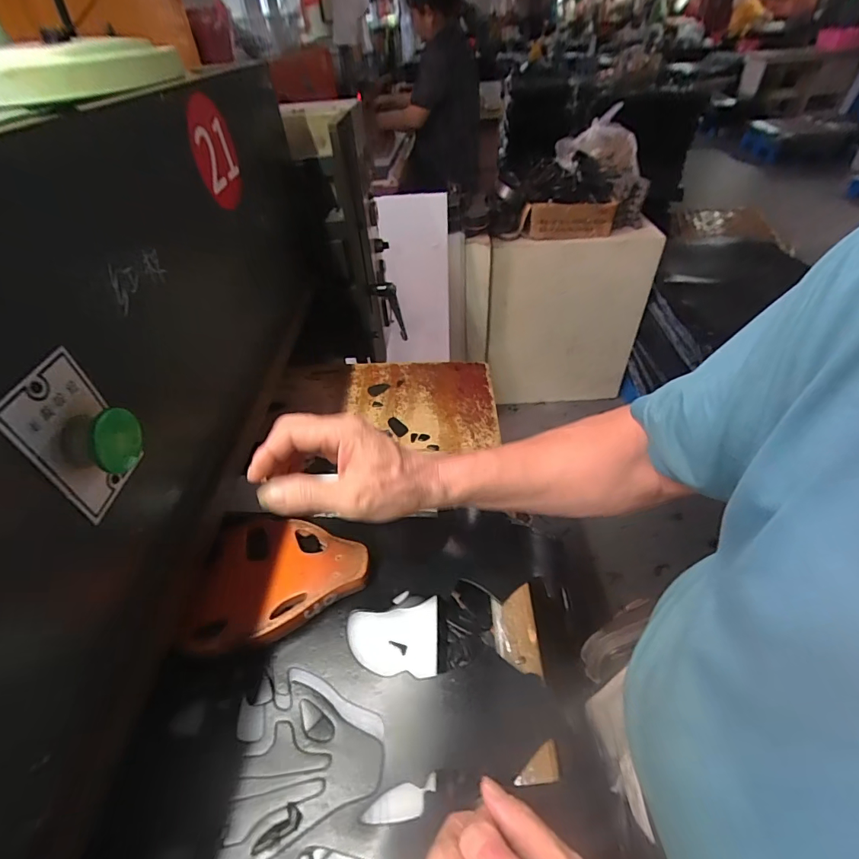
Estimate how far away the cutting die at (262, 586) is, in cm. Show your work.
Opposite edges: (184, 651), (360, 542)
Physical size ≈ 18.4 cm
Size in the image = sqrt((360 - 184)^2 + (651 - 542)^2) = 207 px
Focal length ≈ 440 px
Depth = focal length * physical size / size in the image = 440 * 18.4 / 207 = 39.1 cm
